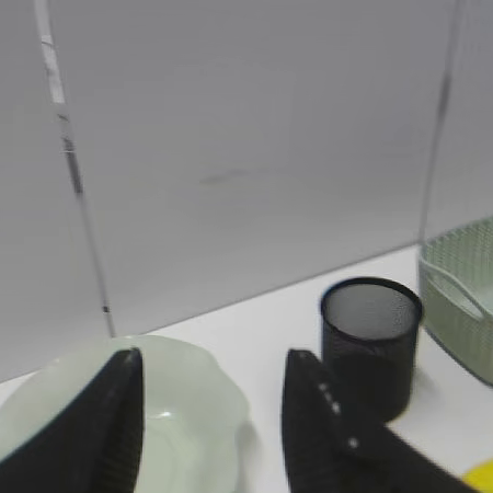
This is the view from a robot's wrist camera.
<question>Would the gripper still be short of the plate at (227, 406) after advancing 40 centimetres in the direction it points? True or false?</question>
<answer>false</answer>
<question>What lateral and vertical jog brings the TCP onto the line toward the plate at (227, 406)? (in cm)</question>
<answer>1.8 centimetres right and 20.5 centimetres down, then it's aligned.</answer>
